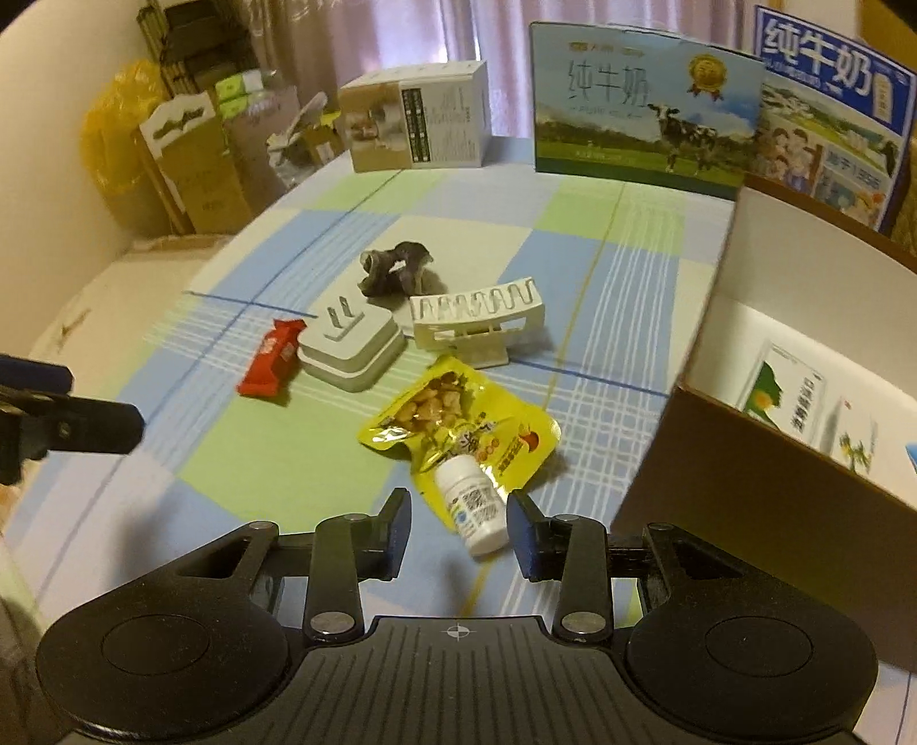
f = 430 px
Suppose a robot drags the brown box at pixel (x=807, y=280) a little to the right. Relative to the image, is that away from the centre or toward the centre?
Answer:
away from the centre
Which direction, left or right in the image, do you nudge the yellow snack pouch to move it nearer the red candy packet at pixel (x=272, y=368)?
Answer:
left
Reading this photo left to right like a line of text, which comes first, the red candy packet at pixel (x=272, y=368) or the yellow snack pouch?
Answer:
the red candy packet
